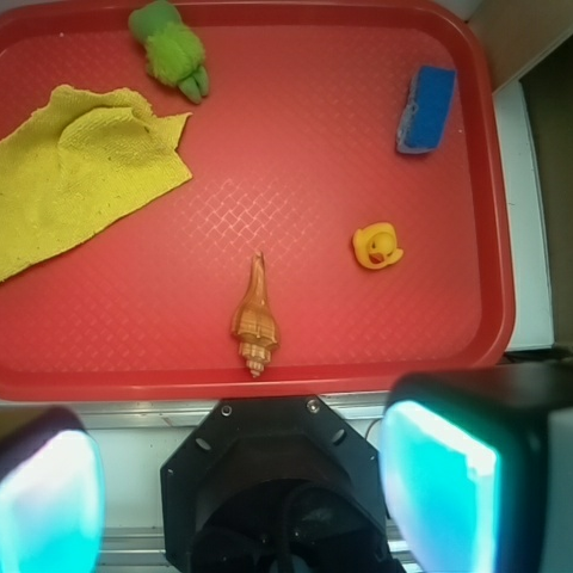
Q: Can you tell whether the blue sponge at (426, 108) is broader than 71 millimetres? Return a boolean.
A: False
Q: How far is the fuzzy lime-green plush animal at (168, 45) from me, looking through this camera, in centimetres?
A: 28.9 centimetres
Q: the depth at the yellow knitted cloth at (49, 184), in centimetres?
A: 30.2 centimetres
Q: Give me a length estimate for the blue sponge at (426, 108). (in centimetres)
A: 6.9 centimetres
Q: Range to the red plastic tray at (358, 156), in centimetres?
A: 31.4 centimetres
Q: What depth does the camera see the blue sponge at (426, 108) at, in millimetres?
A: 291 millimetres
